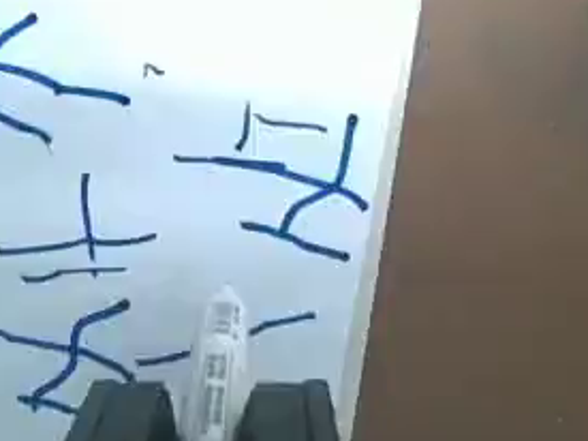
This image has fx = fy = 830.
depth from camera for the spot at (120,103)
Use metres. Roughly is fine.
Its depth is about 0.29 m.

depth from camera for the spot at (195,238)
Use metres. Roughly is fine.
Its depth is about 0.30 m.

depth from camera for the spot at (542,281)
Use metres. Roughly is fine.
Its depth is about 0.34 m.

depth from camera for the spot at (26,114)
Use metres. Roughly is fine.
Its depth is about 0.28 m.

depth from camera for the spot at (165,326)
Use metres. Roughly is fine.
Its depth is about 0.31 m.

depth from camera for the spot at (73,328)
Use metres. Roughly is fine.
Its depth is about 0.30 m.

